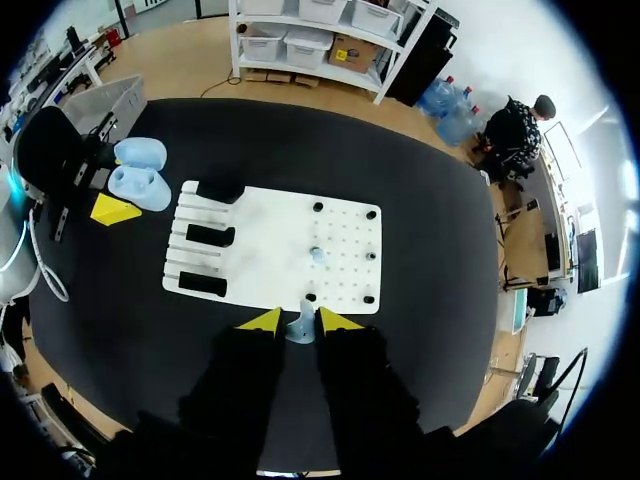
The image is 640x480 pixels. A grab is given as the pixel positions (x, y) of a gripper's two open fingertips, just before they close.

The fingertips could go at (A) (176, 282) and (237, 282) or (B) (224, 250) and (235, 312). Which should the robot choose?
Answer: A

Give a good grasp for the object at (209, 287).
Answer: [[203, 300], [208, 267]]

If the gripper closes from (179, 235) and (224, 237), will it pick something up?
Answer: No

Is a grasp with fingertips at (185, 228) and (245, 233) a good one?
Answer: Yes

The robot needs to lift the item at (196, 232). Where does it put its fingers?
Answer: [[210, 254], [216, 222]]

